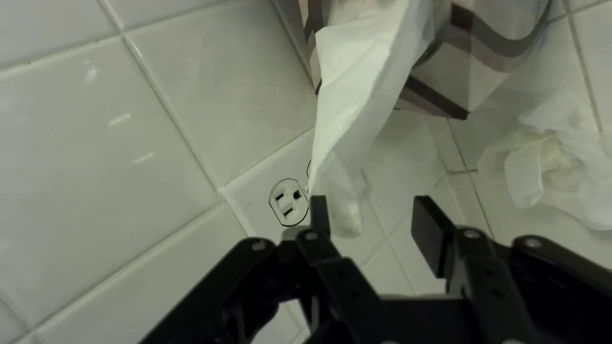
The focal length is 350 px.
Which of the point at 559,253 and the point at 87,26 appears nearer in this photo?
the point at 559,253

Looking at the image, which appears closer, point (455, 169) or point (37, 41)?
point (37, 41)

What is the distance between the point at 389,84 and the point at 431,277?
0.809 ft

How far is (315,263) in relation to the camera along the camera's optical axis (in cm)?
10.3

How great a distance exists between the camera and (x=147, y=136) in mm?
200

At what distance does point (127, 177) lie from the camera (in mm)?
193

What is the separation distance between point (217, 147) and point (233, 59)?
0.202 ft

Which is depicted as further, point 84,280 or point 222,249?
point 222,249

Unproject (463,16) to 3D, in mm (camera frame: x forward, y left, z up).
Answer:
(161, -71, 72)

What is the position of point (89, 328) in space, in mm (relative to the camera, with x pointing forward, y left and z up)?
(180, 112, -79)

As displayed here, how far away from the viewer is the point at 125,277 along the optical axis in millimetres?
191

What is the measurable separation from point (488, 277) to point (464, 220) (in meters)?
0.319

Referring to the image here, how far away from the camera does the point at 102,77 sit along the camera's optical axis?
0.189 metres

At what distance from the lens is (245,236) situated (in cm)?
23.1

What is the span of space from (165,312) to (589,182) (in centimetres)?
30.4

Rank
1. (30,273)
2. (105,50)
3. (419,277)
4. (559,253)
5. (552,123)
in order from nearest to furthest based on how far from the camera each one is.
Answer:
(559,253), (30,273), (105,50), (552,123), (419,277)

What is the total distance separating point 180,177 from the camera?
21.0 cm

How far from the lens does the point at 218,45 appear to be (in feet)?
0.749

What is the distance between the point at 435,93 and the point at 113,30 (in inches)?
7.07

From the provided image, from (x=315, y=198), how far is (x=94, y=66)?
0.139m

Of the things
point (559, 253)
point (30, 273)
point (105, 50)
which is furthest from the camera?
point (105, 50)

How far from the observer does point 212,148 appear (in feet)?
0.726

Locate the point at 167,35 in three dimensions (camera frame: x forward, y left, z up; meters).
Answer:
(0.210, 0.084, 0.083)
